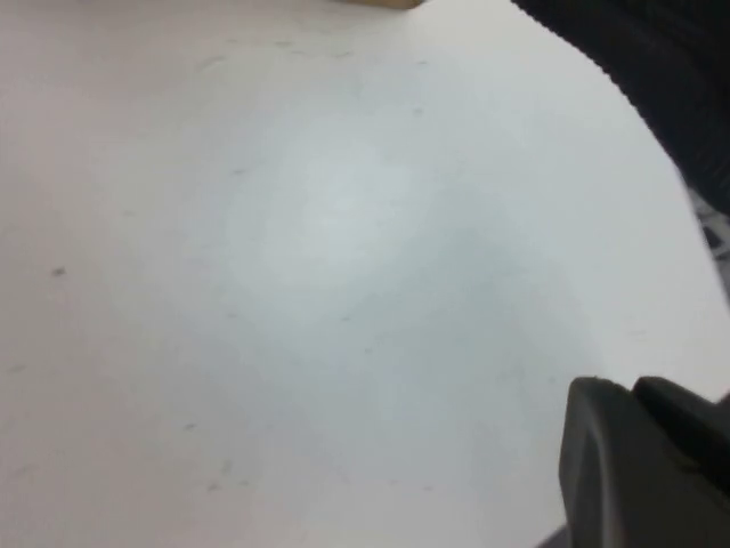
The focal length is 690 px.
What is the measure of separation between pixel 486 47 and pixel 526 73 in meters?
0.050

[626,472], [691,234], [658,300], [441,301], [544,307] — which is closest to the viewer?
[626,472]

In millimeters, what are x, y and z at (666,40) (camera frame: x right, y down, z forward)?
(115, -94, 263)

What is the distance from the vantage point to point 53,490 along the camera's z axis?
0.288 metres

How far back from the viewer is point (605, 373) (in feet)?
1.834

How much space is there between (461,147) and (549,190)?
4.07 inches

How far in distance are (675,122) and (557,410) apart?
0.269 metres

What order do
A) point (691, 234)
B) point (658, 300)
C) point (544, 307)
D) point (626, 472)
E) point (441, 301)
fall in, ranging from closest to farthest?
1. point (626, 472)
2. point (441, 301)
3. point (544, 307)
4. point (658, 300)
5. point (691, 234)

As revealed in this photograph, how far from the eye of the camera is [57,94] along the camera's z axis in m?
0.342

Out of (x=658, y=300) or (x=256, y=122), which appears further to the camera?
(x=658, y=300)

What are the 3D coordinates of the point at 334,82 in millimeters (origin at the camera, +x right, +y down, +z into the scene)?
(-17, -137, 461)

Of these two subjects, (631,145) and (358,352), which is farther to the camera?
(631,145)

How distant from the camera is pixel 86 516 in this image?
11.54 inches

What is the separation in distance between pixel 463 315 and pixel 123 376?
238 mm

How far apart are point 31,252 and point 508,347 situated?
0.316 metres

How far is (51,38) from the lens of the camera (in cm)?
34.8

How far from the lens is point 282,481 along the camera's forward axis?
1.161 ft

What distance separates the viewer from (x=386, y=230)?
0.453m

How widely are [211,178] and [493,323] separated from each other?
0.738 feet

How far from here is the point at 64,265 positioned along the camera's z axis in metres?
0.320

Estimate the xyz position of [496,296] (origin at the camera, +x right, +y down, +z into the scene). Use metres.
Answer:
(0.099, 0.005, 0.504)

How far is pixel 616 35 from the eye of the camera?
10.55 inches

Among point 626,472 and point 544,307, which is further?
point 544,307
